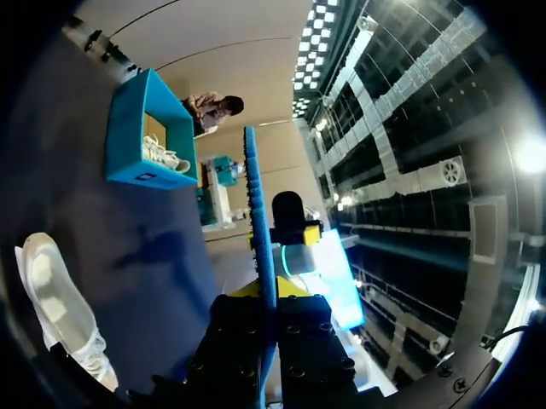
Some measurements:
line length the surface at <331, 65> to the surface at <206, 282>:
6.95m
closer: the surface at <206, 282> or the surface at <354, 157>:
the surface at <206, 282>
camera depth of the surface at <318, 105>:
6.51m
